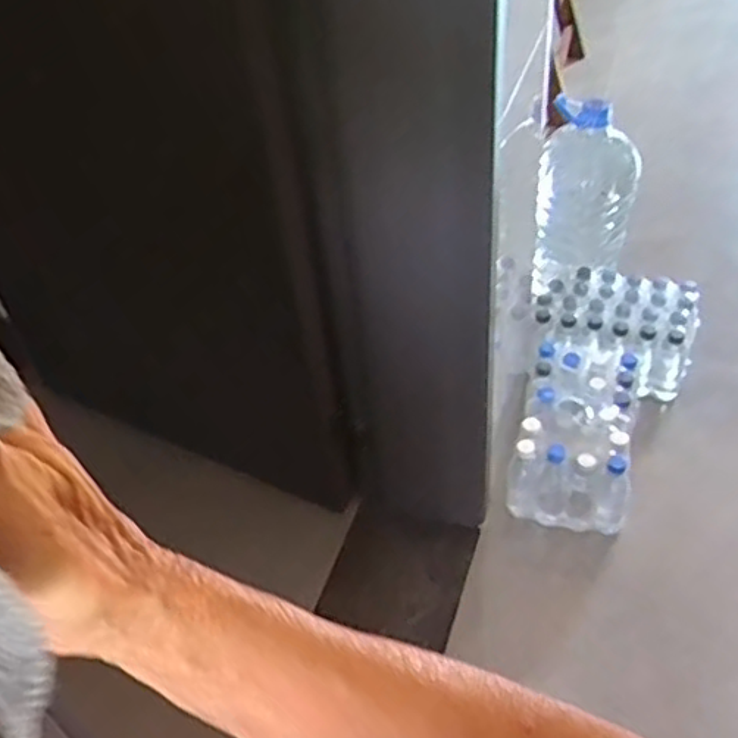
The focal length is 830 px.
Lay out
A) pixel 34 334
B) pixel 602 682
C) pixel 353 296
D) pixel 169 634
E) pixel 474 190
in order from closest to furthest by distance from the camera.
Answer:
pixel 169 634 → pixel 474 190 → pixel 353 296 → pixel 602 682 → pixel 34 334

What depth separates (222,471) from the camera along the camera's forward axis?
175.6 cm

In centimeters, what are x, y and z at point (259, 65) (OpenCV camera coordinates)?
(-14.1, -39.1, 107.8)

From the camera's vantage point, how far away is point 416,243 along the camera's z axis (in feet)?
3.93

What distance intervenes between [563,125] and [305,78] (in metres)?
0.78

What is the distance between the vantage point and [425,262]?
1222 millimetres

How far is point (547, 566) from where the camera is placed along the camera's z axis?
158.3 centimetres

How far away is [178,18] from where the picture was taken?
3.660 ft

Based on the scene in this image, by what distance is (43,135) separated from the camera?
140.9 centimetres

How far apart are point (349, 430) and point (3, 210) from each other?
76.8 cm

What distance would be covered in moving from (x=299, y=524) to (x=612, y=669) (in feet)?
2.13

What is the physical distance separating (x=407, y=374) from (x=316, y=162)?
400 mm

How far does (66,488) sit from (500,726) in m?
0.18

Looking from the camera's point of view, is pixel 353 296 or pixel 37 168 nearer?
pixel 353 296

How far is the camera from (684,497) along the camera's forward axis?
1.54 metres

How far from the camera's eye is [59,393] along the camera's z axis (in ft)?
5.87

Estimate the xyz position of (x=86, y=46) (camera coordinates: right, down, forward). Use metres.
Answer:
(-0.418, -0.476, 1.233)

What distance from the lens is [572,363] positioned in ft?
5.22

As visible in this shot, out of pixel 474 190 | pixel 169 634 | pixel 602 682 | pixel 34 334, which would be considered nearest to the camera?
pixel 169 634

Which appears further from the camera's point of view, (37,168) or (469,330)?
(37,168)

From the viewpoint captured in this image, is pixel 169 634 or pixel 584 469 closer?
pixel 169 634

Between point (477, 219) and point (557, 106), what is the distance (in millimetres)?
669

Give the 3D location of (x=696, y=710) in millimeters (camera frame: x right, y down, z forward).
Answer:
(491, 513, 1246)
